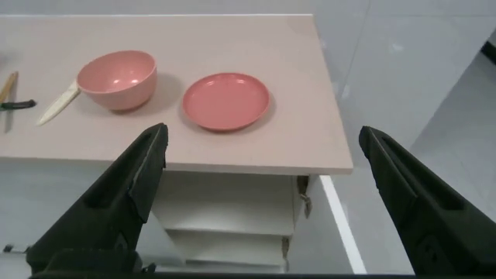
Q: Teleop here, how wide is the pink bowl so I can set the jaws? Roughly is fine.
A: 6 inches
Q: What's the range from the camera to the pink plate? Roughly is fine.
A: 21 inches
